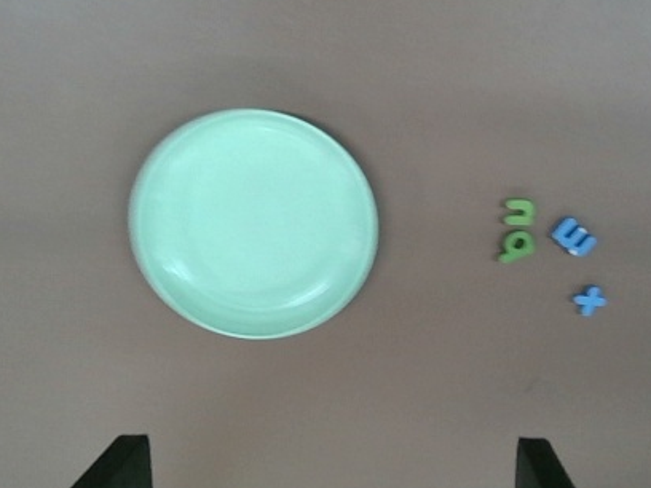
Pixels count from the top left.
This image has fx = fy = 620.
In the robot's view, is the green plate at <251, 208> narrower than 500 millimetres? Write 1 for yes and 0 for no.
1
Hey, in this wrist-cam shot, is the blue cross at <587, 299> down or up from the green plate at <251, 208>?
down
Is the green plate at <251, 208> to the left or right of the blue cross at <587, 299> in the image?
left
